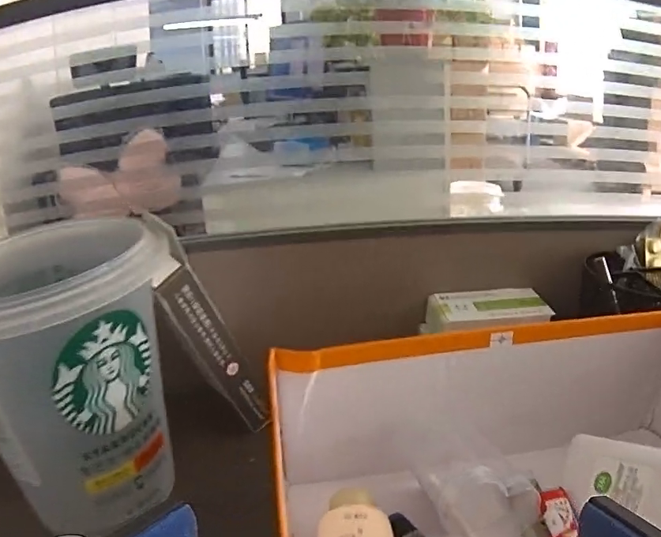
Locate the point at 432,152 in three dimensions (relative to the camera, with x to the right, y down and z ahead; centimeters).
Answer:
(8.0, -9.4, 46.4)

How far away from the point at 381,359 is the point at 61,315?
0.183 metres

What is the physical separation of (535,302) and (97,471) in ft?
1.175

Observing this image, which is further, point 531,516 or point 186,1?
point 186,1

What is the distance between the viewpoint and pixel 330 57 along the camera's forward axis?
433mm

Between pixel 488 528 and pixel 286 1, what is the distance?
15.29 inches

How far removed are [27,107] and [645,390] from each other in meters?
0.527

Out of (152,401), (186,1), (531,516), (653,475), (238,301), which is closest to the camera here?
(653,475)

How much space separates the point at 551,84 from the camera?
44.9 cm

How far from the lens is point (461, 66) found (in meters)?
0.442

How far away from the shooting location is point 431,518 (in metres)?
0.334

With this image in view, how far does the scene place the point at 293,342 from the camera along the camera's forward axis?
19.64 inches

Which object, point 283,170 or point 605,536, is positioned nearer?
point 605,536

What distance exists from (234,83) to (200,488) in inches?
11.71

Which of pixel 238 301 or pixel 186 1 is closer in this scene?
pixel 186 1

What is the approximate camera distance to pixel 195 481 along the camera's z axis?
38.8 cm

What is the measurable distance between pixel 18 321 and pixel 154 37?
0.826ft

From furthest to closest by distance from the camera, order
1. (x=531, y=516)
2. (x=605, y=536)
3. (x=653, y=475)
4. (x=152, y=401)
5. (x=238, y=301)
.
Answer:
(x=238, y=301)
(x=152, y=401)
(x=531, y=516)
(x=653, y=475)
(x=605, y=536)

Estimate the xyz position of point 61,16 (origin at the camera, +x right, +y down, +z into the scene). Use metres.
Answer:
(-0.212, -0.204, 0.401)

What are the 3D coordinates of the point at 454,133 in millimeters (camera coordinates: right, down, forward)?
(97, -110, 460)

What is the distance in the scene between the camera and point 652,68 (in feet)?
1.463

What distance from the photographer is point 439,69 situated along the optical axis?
1.450ft

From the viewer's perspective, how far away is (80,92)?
0.424m
